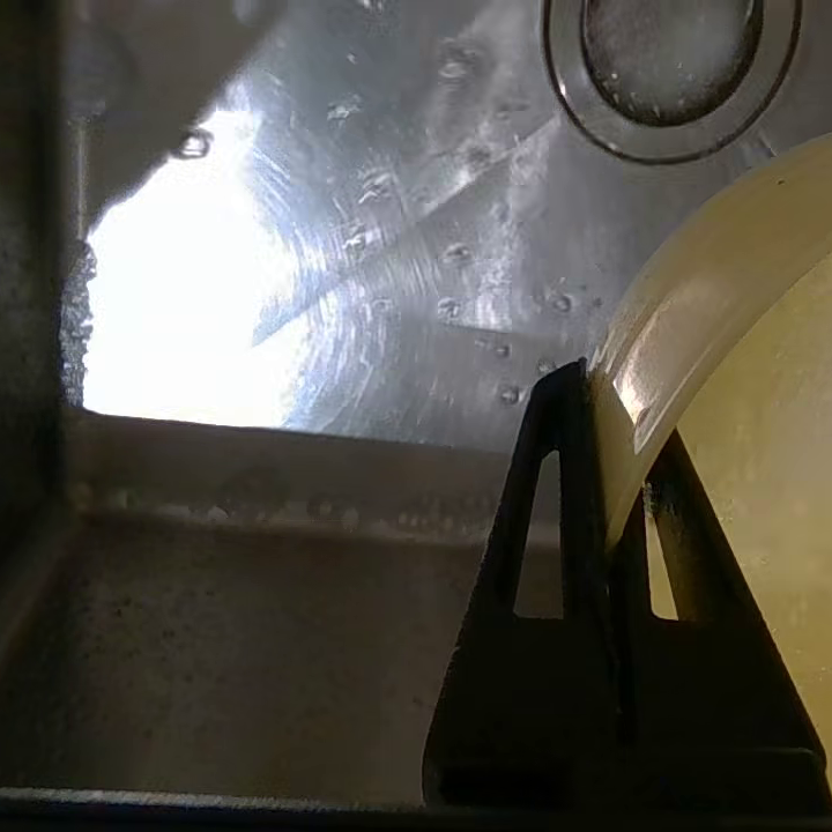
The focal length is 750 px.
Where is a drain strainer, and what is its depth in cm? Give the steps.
Position in the image: (668, 67)
Edges: (552, 81), (778, 81)
Size in the image = 778 − 552 = 226 px
True size ≈ 10.7 cm
Depth = focal length × true size / size in the image = 750 × 10.7 / 226 = 35.5 cm
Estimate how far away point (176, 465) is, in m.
0.366
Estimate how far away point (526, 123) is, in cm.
33.3
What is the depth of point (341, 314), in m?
0.353
